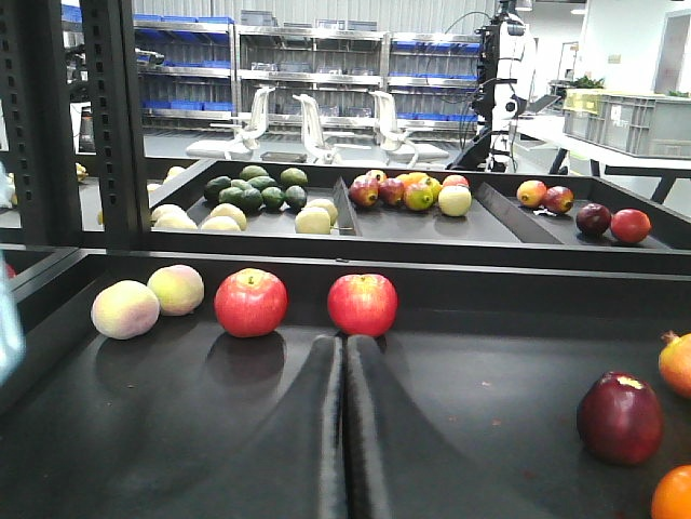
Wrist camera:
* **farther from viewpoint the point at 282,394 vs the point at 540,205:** The point at 540,205
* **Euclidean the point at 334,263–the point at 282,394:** 10 inches
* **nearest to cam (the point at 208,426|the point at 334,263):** The point at 208,426
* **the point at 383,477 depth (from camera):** 3 inches
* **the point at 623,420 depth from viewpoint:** 20 inches
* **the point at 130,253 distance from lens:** 33 inches
